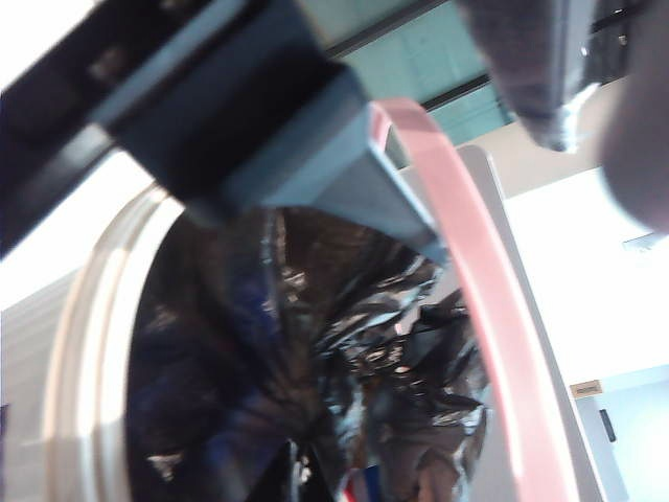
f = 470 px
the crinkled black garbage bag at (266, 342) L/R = Left
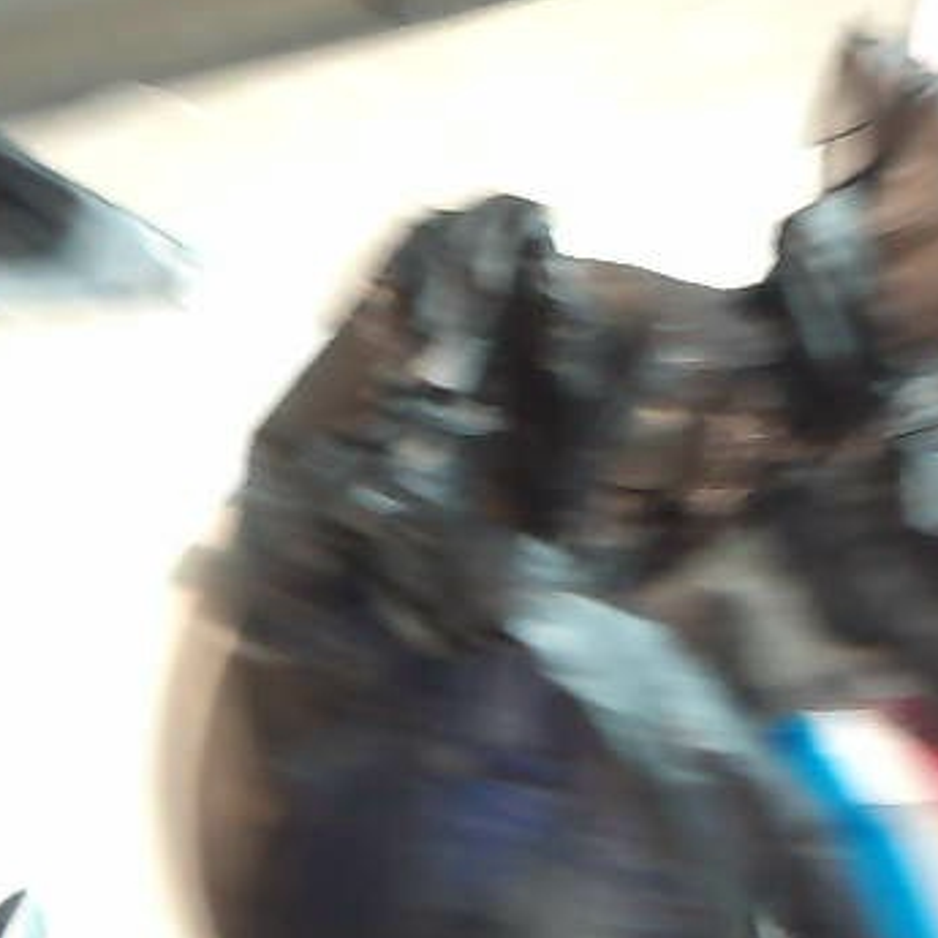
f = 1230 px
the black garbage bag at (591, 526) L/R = Right
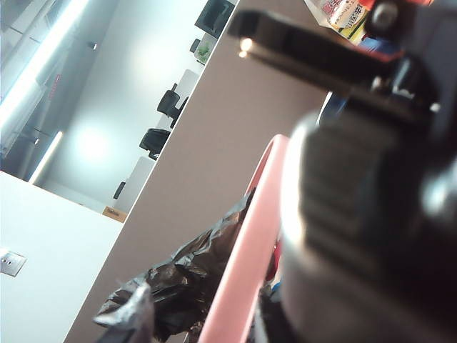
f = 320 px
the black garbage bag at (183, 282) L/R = Left
